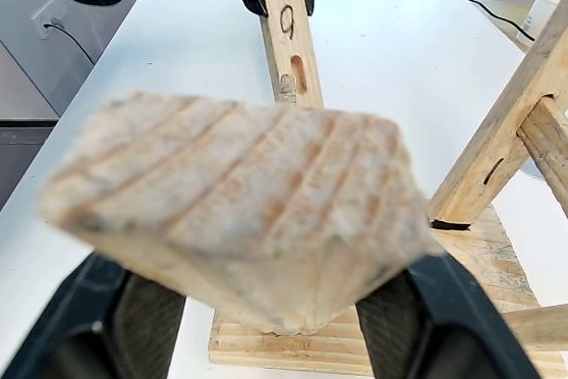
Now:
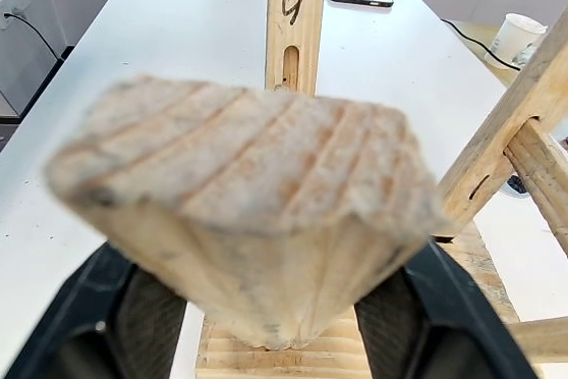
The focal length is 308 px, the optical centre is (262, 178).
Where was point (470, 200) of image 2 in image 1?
[485, 185]
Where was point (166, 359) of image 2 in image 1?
on the gripper
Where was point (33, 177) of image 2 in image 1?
hidden
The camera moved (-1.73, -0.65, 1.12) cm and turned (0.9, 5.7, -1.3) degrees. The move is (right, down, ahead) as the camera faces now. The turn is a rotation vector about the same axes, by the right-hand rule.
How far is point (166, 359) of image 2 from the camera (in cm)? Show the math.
Match in image 1: it moves with the camera, so can't triangulate
Estimated depth ≈ 7.6 cm
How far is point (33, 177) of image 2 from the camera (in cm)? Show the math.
Match in image 1: hidden, so can't triangulate
Estimated depth ≈ 29.9 cm
